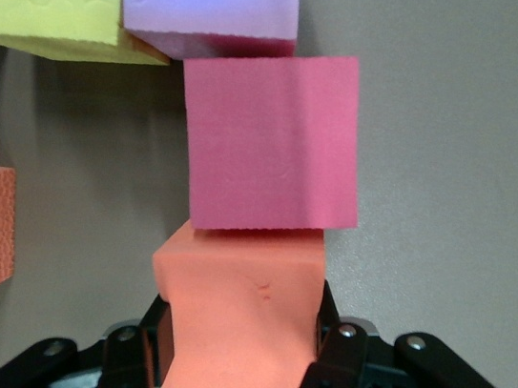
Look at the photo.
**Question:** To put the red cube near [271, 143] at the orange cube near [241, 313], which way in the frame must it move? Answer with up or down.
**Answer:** down

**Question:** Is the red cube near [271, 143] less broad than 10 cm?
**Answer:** yes

